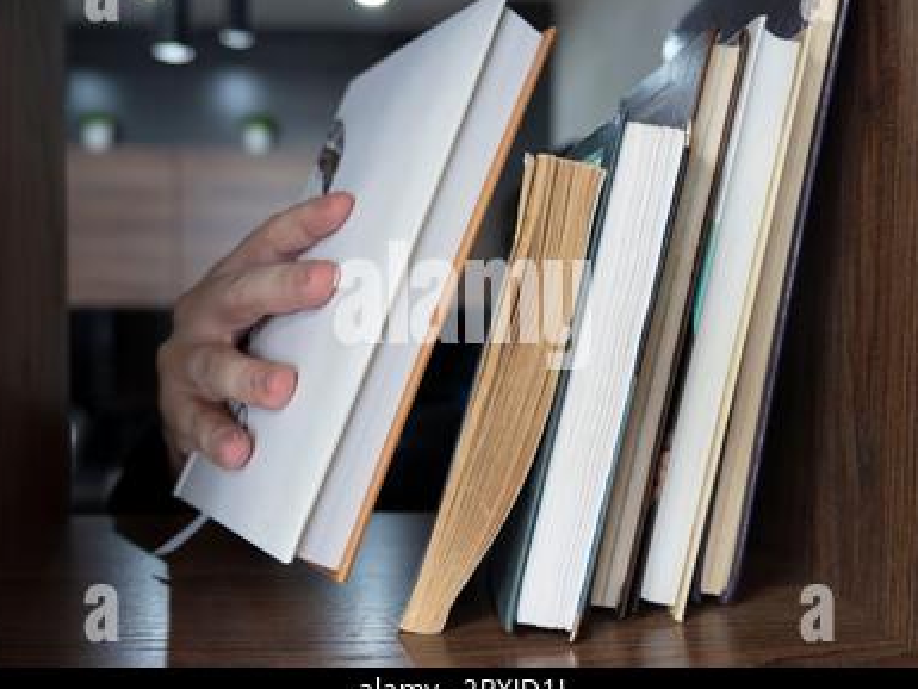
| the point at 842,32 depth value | 569 mm |
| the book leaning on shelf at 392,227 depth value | 541 mm |
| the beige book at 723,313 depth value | 556 mm |
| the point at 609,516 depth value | 552 mm |
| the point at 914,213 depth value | 529 mm |
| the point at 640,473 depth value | 551 mm |
